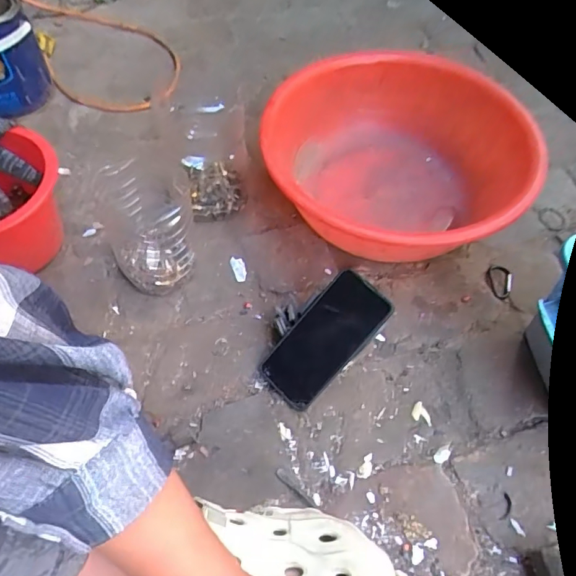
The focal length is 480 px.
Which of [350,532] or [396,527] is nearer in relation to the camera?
[350,532]

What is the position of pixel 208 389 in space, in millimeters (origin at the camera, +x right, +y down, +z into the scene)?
(-92, 117, 553)

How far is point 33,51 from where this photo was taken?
2.687 ft

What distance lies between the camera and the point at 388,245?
0.525 m

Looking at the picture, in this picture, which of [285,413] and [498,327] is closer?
[285,413]

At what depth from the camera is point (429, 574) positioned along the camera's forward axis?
17.71 inches

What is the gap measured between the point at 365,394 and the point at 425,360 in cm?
8.9

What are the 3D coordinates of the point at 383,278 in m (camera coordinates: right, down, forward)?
(0.125, -0.013, 0.632)

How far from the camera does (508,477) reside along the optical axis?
1.617 ft

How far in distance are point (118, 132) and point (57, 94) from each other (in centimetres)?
16.8

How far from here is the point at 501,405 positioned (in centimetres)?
53.8

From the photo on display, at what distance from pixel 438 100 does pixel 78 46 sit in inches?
27.14

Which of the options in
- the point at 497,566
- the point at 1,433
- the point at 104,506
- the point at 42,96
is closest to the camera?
the point at 1,433

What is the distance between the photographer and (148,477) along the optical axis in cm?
26.1

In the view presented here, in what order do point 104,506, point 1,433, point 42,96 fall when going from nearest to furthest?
point 1,433 < point 104,506 < point 42,96

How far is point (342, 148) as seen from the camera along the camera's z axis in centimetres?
73.6

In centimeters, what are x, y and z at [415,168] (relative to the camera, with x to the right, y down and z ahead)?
(19.3, -18.2, 72.8)

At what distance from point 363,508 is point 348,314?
196 mm

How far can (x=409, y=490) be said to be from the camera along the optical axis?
48.9 centimetres

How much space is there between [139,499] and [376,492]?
0.307 meters

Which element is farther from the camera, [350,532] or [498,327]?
[498,327]

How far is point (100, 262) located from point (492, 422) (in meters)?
0.529

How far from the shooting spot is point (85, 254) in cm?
66.1
